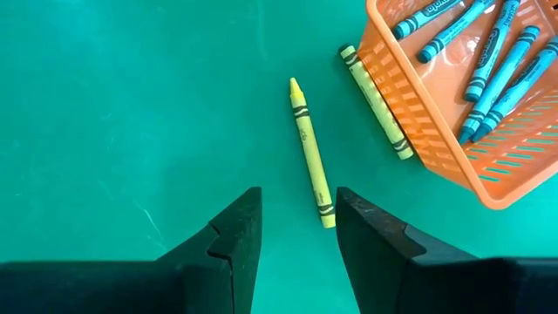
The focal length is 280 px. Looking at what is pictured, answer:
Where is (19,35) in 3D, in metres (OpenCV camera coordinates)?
(-0.149, -0.069, 0.163)

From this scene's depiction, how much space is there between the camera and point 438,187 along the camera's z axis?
182mm

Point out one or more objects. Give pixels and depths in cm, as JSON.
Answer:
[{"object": "green crayon", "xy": [375, 99], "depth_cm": 17.1}, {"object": "yellow-green crayon", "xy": [311, 166], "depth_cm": 16.9}, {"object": "orange basket", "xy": [488, 174], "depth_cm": 14.4}]

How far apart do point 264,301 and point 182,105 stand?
5.04 inches

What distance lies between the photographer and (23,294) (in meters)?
0.03

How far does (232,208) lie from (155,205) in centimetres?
10.2

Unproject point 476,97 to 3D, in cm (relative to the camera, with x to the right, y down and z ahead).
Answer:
(12.3, -3.6, 17.3)

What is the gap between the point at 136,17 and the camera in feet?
0.55

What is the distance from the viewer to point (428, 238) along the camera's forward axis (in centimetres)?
6.8

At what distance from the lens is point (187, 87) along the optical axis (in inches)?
6.69

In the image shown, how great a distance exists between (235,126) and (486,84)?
6.34 inches

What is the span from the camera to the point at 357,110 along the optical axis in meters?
0.18

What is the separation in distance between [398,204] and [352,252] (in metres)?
0.10

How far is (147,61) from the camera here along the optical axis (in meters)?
0.17

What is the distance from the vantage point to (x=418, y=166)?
18.0 centimetres
